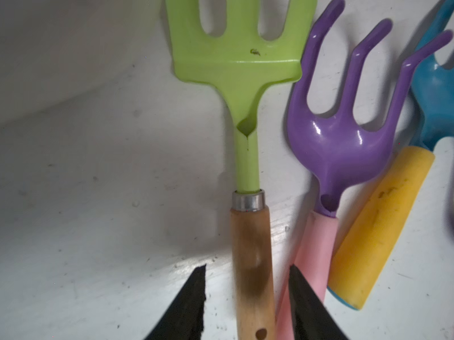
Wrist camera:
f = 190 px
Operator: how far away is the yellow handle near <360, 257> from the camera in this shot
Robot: It's 11.4 cm away.
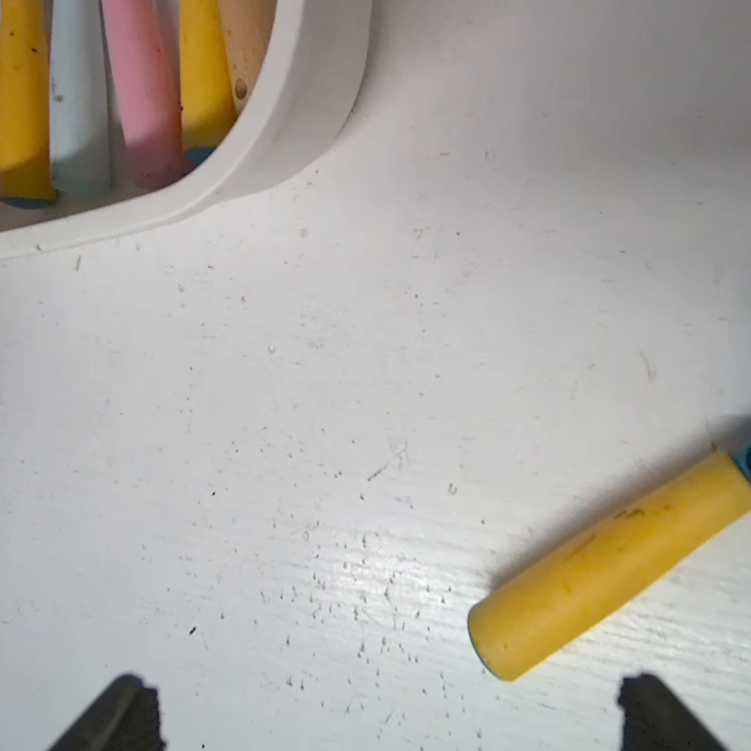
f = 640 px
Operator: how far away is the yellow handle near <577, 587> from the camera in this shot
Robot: It's 20.2 cm away.
